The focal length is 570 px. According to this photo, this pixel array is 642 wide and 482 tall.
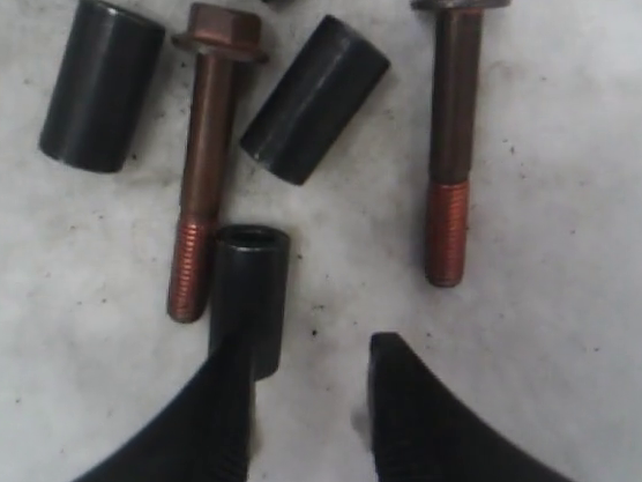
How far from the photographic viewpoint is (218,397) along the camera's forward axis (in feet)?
0.295

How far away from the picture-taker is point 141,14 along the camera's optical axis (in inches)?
4.86

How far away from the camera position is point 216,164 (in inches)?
4.91

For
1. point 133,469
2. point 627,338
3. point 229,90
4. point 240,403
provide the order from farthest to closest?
1. point 627,338
2. point 229,90
3. point 240,403
4. point 133,469

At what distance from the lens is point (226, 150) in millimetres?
126

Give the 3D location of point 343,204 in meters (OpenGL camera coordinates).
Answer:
(0.005, 0.009, -0.138)

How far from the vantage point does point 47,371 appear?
14.7 cm

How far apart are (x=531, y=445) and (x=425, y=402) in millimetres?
88

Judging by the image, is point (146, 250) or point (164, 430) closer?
point (164, 430)

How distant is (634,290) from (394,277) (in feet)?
0.204

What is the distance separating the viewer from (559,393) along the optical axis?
0.512 feet

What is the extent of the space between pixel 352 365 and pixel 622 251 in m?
0.074

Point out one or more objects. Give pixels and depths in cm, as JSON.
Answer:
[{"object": "black sleeve", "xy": [249, 296], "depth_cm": 12.8}]

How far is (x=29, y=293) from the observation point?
0.461ft

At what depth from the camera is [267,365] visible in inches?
5.36

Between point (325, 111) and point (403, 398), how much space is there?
5.9cm

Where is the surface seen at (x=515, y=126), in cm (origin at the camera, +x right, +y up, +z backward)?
(4.6, 2.7, -13.5)
